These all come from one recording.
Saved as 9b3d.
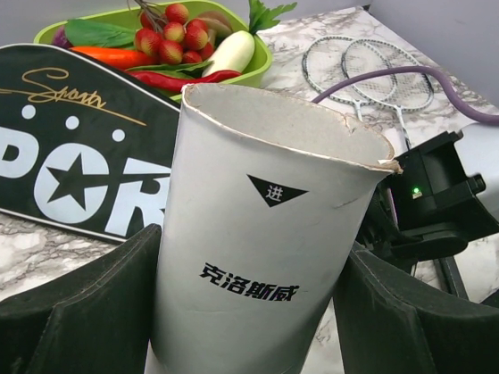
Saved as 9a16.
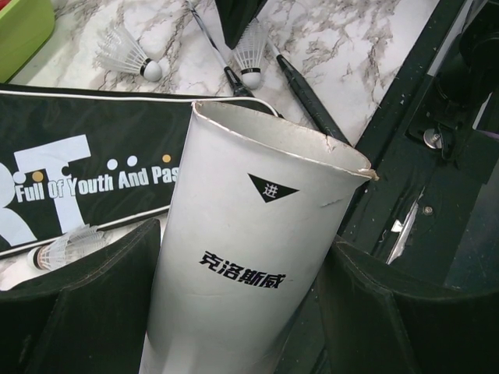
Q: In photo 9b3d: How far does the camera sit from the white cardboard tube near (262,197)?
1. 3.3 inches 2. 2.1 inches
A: 1.
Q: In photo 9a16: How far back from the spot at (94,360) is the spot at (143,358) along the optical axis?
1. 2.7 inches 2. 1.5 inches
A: 2.
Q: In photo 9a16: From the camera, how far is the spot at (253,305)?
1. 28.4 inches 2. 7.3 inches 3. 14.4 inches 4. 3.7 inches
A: 4.
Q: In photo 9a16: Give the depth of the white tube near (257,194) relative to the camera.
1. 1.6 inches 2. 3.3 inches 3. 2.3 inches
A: 2.
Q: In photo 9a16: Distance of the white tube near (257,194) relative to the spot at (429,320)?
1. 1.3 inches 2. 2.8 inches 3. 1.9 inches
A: 3.
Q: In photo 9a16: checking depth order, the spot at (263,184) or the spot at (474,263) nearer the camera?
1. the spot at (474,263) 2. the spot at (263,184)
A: 2.
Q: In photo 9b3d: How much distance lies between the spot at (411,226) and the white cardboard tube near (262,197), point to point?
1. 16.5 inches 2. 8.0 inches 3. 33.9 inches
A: 2.
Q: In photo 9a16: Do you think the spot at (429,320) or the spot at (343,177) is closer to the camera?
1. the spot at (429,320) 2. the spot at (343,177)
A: 1.
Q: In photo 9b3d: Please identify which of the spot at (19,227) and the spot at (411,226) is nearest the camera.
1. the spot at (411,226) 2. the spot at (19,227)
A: 1.
